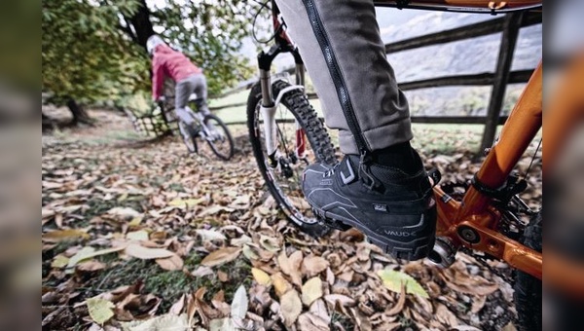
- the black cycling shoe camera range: 61.9 cm
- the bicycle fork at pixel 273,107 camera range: 99.3 cm
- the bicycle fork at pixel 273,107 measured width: 15.6 cm
